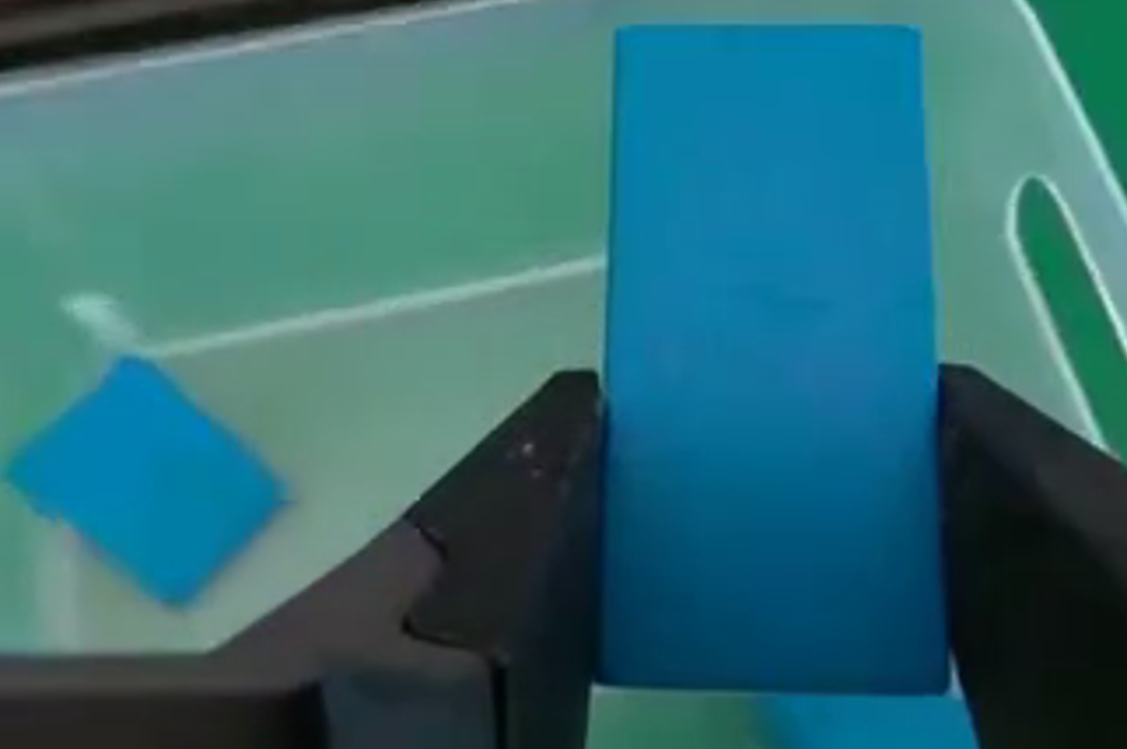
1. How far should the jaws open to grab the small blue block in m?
0.041 m
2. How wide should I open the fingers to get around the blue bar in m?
0.028 m
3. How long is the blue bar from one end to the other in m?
0.057 m
